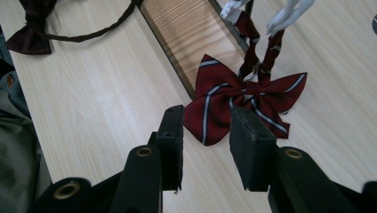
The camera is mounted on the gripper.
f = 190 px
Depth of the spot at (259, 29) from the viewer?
Its depth is about 28.4 centimetres.
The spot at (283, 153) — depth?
About 6.8 centimetres.
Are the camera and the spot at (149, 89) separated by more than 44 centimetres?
No
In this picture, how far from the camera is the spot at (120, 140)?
That's 27.4 centimetres.
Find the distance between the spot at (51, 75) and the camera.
The depth is 30.7 centimetres.
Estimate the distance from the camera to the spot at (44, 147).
28.5 centimetres.
